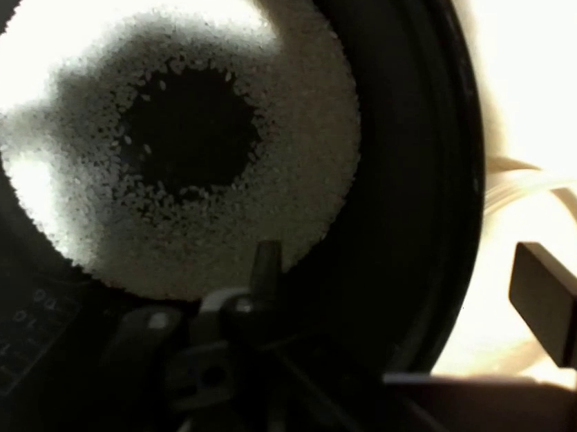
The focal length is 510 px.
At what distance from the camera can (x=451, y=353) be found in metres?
0.318

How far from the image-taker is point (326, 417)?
0.082 m

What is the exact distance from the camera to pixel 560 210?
0.290 metres

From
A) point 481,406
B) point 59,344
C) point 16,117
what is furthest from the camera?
point 16,117

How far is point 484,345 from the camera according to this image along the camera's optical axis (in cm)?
31.7

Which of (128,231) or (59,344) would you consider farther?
(128,231)

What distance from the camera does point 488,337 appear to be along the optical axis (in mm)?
316

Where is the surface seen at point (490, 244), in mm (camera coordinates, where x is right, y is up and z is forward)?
(119, -17, 297)

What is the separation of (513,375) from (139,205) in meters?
0.251

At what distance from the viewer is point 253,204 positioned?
0.841 ft

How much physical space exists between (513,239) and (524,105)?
78mm

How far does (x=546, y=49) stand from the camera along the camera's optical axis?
0.263 metres

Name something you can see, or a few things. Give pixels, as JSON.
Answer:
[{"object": "rice", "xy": [305, 116]}]

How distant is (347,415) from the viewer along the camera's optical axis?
0.259 feet

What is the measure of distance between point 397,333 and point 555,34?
0.196m

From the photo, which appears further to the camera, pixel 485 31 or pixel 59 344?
pixel 485 31

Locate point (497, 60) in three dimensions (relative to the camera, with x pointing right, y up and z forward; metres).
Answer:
(0.111, 0.083, 0.265)
